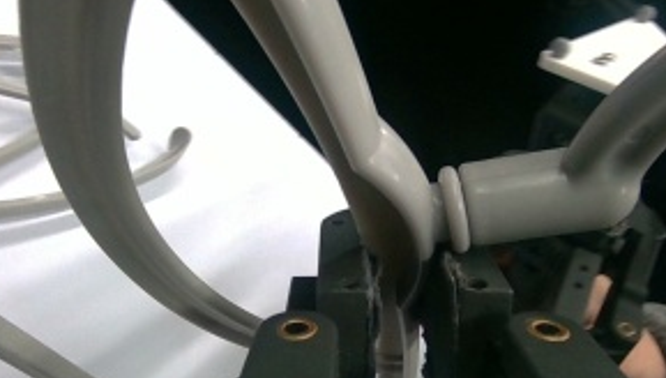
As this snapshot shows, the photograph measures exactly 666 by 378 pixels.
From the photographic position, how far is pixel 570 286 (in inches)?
6.73

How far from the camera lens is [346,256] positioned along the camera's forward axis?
0.090 metres

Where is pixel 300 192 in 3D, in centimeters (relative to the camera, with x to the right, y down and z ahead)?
(-2.8, 0.4, 44.3)

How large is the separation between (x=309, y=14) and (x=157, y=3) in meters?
0.519

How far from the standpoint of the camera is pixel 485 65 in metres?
1.141

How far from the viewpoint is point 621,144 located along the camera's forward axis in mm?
77

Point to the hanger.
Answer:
[402, 187]

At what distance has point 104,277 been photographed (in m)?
0.272

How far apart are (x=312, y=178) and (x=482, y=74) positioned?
807 millimetres

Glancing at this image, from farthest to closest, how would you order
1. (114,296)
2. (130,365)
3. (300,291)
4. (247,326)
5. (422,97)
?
(422,97)
(114,296)
(130,365)
(247,326)
(300,291)

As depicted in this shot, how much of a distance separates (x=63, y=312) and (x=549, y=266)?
226 mm

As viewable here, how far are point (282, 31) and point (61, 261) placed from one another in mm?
249

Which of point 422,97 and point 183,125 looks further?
point 422,97

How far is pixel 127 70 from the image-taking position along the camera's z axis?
415 mm

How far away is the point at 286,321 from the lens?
2.87 inches

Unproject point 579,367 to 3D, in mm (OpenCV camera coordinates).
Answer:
(32, 23, 62)

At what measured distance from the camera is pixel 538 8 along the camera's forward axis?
107.3 centimetres

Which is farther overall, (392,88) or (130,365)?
(392,88)
